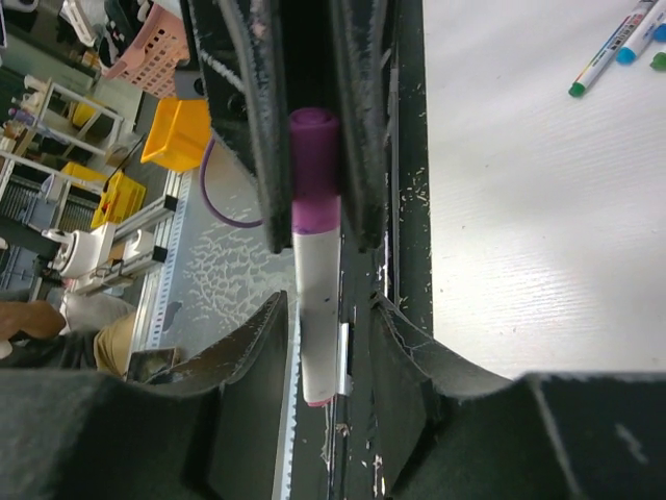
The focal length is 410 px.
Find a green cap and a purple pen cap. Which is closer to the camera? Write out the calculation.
Green cap: at (577, 91), depth: about 32.0 cm
Purple pen cap: at (313, 125), depth: about 8.6 cm
Comparison: 8.6 < 32.0
Closer: purple pen cap
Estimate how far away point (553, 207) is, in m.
0.313
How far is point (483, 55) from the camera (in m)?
0.402
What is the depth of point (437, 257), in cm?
36.9
